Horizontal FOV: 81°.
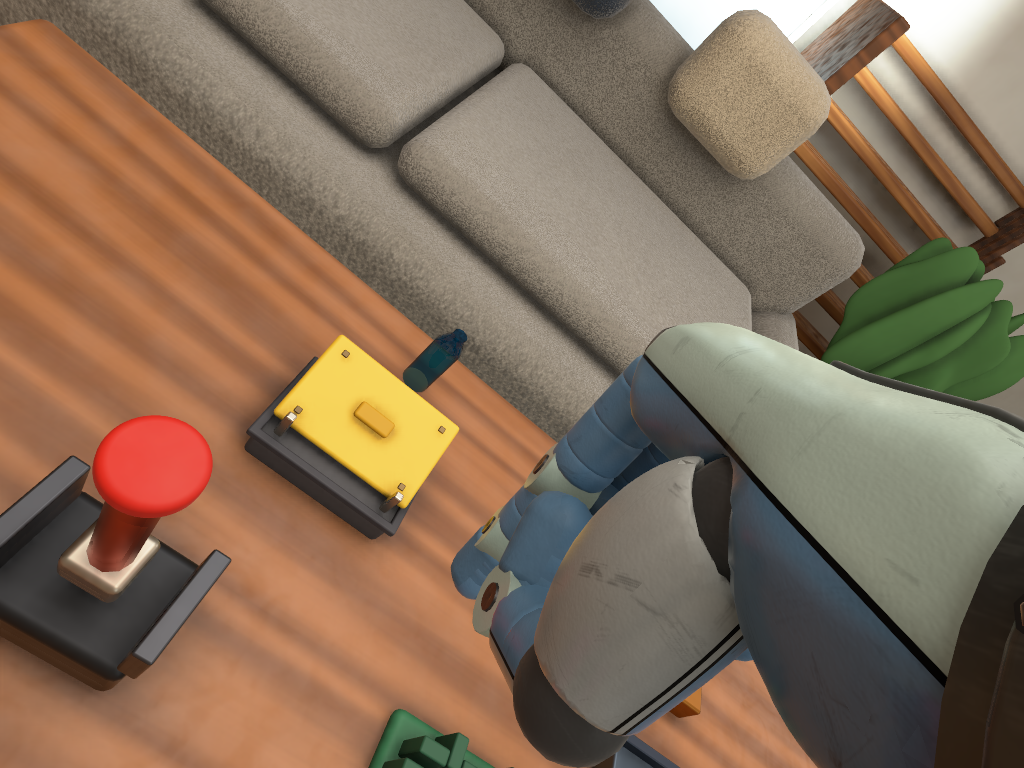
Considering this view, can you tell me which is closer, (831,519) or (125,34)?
(831,519)

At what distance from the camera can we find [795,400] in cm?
7.2

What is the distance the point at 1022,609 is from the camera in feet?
0.12

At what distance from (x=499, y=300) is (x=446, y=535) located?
0.88 metres

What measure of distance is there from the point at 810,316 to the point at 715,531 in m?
3.40

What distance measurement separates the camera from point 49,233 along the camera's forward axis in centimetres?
49.6

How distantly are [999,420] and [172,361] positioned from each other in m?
0.56

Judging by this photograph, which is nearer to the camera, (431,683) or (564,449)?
(564,449)

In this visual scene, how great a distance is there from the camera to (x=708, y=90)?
1.71 m

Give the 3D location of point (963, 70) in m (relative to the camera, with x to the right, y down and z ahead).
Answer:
(1.743, -1.210, 2.314)

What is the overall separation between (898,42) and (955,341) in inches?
45.46

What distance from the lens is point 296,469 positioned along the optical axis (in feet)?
1.63

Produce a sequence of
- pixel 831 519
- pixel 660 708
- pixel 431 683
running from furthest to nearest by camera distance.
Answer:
pixel 431 683
pixel 660 708
pixel 831 519

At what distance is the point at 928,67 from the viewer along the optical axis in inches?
89.53

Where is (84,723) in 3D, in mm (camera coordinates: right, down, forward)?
(-258, 205, 362)

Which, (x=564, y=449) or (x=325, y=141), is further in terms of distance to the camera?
(x=325, y=141)

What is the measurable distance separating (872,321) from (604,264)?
1289 millimetres

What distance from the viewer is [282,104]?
1.26m

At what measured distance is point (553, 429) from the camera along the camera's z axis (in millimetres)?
1465

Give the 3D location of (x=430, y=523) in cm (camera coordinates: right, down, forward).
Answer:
(-8.0, 13.6, 58.5)

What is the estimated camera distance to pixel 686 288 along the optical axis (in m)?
1.81

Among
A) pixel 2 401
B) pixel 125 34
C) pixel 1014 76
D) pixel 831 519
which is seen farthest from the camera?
pixel 1014 76

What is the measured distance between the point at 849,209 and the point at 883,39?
0.79 meters
